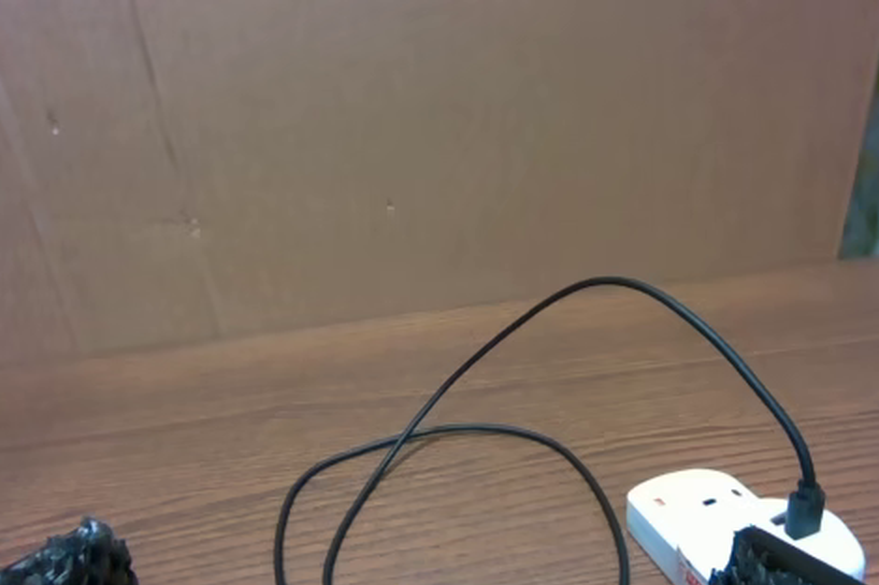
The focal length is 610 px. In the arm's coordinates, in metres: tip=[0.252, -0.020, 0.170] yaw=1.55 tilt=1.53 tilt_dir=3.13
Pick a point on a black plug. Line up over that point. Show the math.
Black plug: at (806, 501)
Spot straight below the gripper: below the image
Offset right in the image ~ 0.136 m
Offset up in the image ~ 0.114 m
Image right, in the arm's axes = (cos(yaw), sin(yaw)) = (cos(1.55), sin(1.55)) = (0.021, 1.000)
Image up, in the arm's axes = (-sin(yaw), cos(yaw)) = (-1.000, 0.021)
Move = offset right * image right + offset up * image up = 0.136 * (0.021, 1.000) + 0.114 * (-1.000, 0.021) = (-0.111, 0.138) m
Goal = tip + move = (0.252, -0.020) + (-0.111, 0.138) = (0.141, 0.118) m
Length of the move = sqrt((-0.111)**2 + 0.138**2) = 0.177 m
Lined up already (within 0.02 m)? 0.177 >= 0.02, so no
